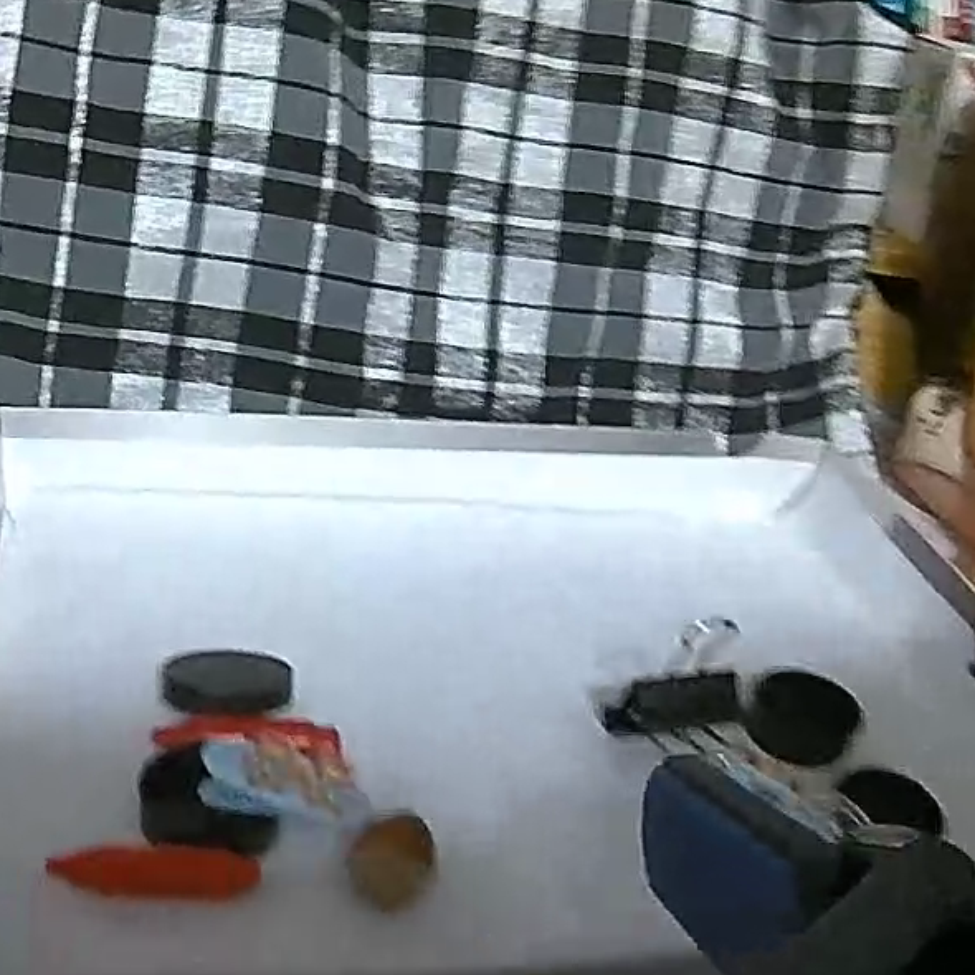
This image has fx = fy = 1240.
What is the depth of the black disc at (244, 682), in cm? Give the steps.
Physical span: about 3.5 cm
Edge pixels: (159, 682), (293, 682)
Apparent span = 293 - 159 = 134 px
Distance = focal length * physical span / apparent span = 1240 * 3.5 / 134 = 32.4 cm
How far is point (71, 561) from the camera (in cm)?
37.3
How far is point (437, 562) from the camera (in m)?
0.39
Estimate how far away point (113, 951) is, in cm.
24.4
